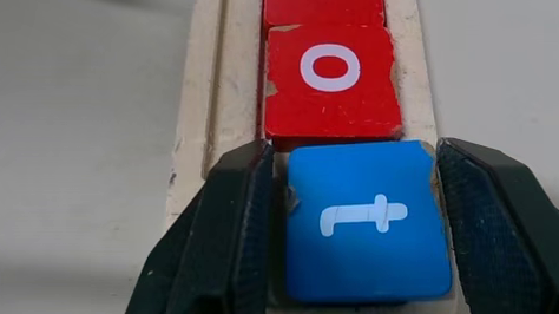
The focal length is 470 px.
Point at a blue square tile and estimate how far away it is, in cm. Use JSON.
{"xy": [366, 229], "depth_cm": 8.8}
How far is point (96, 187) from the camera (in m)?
0.105
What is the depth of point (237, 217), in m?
0.073
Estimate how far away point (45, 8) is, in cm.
12.9
